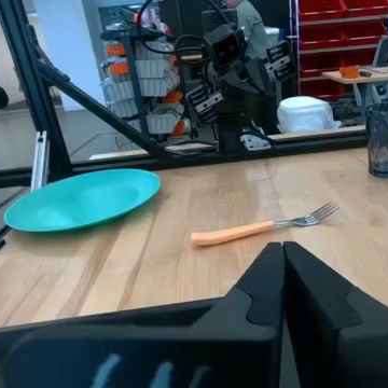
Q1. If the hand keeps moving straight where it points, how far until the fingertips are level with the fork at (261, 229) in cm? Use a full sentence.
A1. To be level with the fork at (261, 229), the gripper must still advance 31.0 cm.

